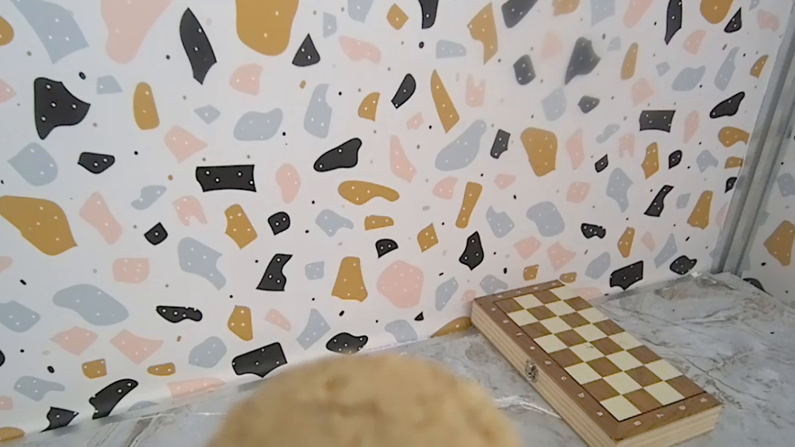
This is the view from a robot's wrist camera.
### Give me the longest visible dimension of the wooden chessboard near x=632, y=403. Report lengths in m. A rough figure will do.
It's 0.24 meters long.

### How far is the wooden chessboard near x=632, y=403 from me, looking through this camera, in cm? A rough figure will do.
Close to 50 centimeters.

